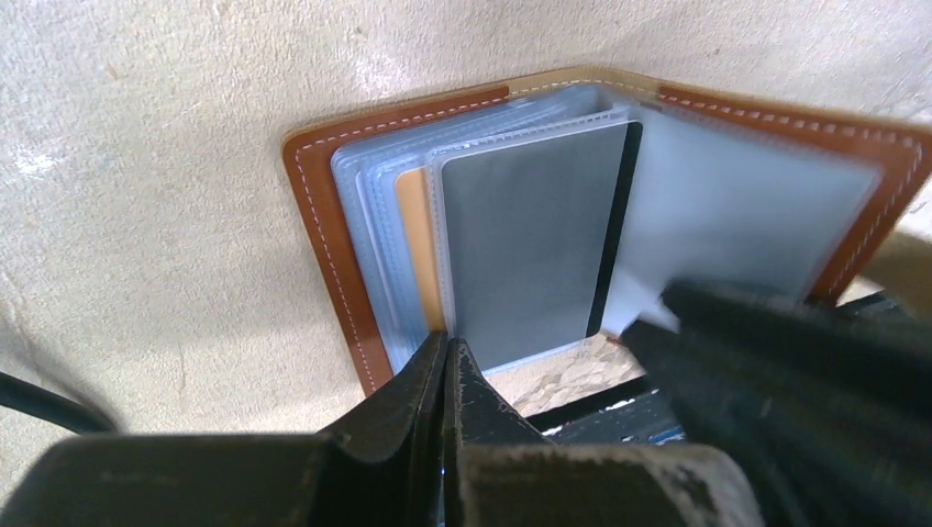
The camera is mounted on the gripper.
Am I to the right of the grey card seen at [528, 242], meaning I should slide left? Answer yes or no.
No

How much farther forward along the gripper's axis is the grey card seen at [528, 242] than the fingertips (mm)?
15mm

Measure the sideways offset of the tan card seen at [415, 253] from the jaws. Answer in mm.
7mm to the left

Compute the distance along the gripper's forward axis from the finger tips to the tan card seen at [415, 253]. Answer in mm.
6mm

